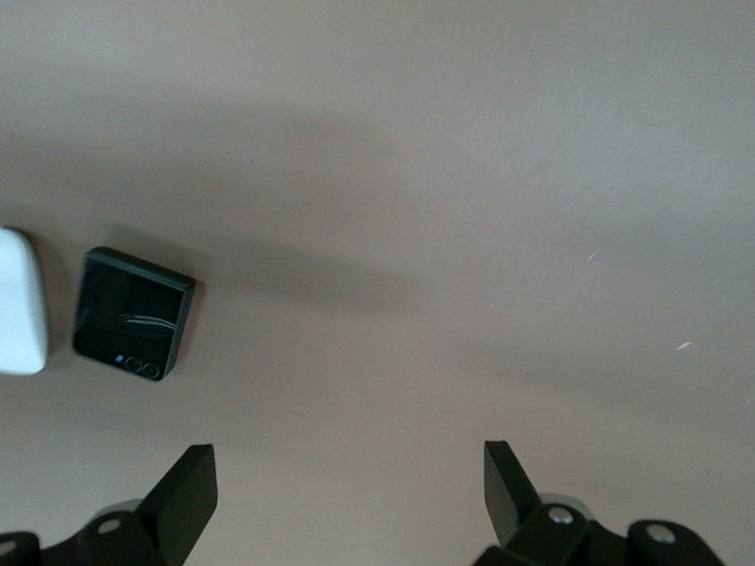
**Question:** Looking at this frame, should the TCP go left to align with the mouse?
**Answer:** Yes.

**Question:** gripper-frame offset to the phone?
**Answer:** 6.3 in left, 0.9 in up, 6.2 in forward.

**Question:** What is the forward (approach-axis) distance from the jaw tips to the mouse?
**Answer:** 6.3 in.

